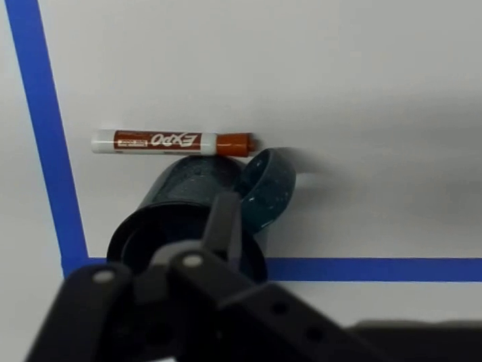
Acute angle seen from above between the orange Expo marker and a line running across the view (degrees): 4 deg
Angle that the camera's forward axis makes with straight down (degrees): 26 deg
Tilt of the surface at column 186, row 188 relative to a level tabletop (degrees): 85 deg
